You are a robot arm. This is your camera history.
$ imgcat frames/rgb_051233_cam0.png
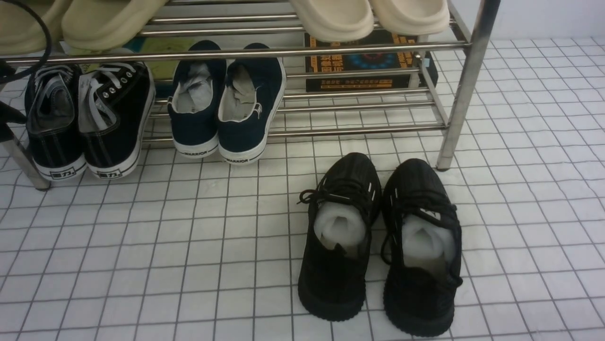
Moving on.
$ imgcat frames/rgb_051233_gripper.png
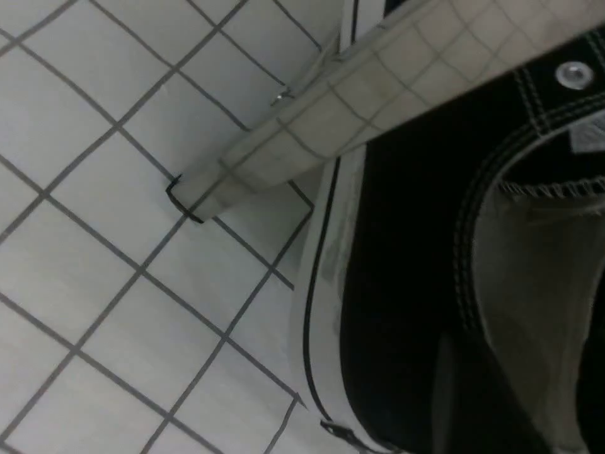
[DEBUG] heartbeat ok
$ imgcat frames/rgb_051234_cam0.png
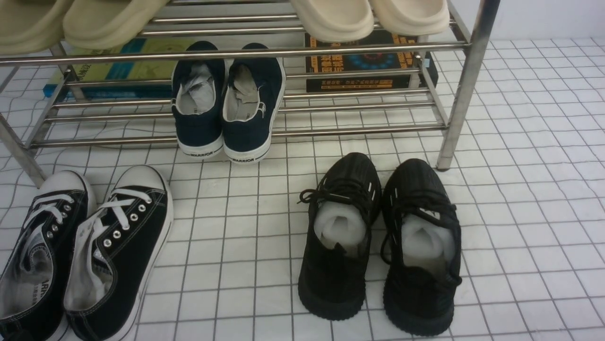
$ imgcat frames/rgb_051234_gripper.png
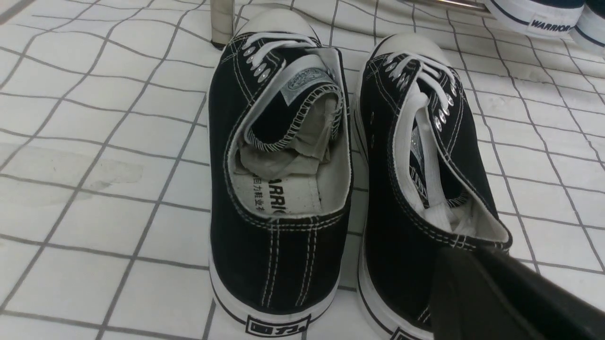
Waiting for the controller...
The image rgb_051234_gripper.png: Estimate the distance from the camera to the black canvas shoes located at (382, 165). about 235 mm
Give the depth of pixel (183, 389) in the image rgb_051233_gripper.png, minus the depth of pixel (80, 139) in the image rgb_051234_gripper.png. -41 mm
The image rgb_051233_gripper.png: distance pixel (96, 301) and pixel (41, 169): about 58 mm
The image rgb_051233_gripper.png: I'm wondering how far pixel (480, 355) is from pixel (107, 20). about 227 mm
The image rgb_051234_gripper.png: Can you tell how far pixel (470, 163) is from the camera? about 250 mm
